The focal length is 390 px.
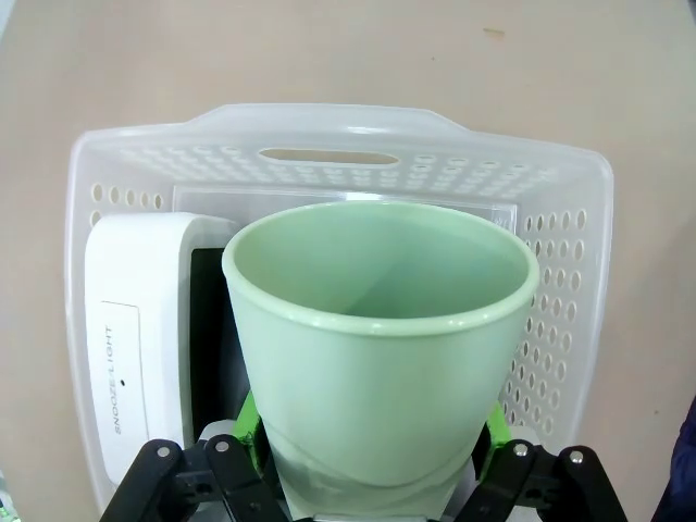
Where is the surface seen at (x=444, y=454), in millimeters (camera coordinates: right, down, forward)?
(23, 45, 86)

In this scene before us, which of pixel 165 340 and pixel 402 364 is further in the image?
pixel 165 340

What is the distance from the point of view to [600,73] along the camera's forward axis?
18.6 centimetres

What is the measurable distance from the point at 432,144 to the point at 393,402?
0.09m

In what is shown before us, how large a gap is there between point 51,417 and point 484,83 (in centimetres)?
37.3

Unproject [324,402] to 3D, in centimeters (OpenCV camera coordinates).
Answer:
(-0.5, 2.6, 7.5)

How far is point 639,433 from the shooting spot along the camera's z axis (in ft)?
0.65

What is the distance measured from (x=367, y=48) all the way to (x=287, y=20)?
0.05 metres

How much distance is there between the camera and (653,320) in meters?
0.19

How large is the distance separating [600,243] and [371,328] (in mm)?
105

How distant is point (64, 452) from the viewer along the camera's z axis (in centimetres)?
22.5

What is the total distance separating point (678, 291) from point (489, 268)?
0.19m

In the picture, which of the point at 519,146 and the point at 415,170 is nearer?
the point at 519,146

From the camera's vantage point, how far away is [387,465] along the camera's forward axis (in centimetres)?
8.3

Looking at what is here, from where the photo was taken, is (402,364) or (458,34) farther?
(458,34)

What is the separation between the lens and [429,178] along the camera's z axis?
0.17m

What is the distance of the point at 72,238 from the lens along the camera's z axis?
0.14m

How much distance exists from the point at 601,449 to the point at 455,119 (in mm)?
225

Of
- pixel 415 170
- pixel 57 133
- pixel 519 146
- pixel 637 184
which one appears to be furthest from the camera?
pixel 57 133

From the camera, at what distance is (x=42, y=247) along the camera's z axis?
21.6 cm

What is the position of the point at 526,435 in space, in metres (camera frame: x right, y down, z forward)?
(0.053, 0.049, 0.102)

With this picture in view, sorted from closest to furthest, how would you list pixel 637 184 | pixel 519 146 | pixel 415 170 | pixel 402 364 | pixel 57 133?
pixel 402 364
pixel 519 146
pixel 415 170
pixel 637 184
pixel 57 133

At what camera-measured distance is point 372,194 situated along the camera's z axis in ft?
0.65
